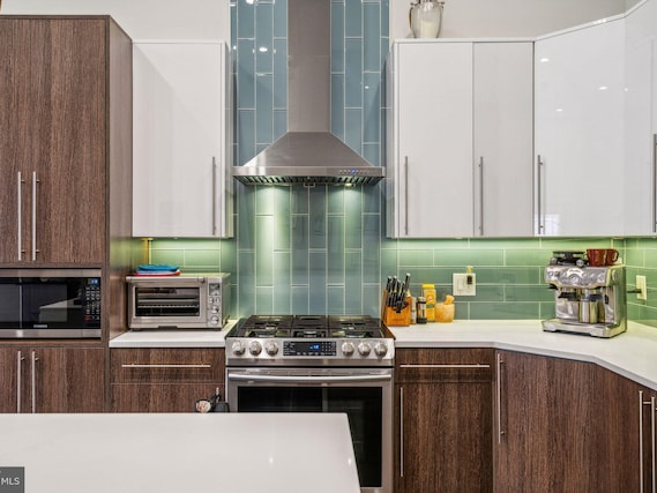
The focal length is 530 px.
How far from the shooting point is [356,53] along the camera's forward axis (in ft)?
10.4

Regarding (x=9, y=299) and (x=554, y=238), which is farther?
(x=554, y=238)

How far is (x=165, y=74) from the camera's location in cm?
279

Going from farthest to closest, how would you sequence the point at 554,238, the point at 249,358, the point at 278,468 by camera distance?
1. the point at 554,238
2. the point at 249,358
3. the point at 278,468

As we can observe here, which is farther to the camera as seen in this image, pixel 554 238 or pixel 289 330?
pixel 554 238

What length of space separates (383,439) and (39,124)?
2.19 meters

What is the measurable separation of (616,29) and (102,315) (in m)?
2.83

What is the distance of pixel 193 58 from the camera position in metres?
2.80

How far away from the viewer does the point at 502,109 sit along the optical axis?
9.27ft

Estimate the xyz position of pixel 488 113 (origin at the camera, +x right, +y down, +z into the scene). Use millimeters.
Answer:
(843, -698, 2829)

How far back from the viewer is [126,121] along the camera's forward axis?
2.71 m

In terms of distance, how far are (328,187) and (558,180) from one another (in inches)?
49.1

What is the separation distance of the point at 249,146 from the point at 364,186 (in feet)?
2.36

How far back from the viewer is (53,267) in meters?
2.49

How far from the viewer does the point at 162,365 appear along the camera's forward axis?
8.18ft

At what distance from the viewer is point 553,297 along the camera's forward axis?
3.20 meters

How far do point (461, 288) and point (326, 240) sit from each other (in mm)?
844

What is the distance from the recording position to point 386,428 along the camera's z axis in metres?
2.51

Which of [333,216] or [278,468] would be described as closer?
[278,468]

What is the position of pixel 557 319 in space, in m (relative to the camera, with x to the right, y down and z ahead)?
(1.20, 0.38, 2.84)

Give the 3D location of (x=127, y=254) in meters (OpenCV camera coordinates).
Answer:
(-1.05, 0.04, 2.77)

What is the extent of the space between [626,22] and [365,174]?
1426 mm

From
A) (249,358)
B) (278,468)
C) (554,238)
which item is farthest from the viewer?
(554,238)
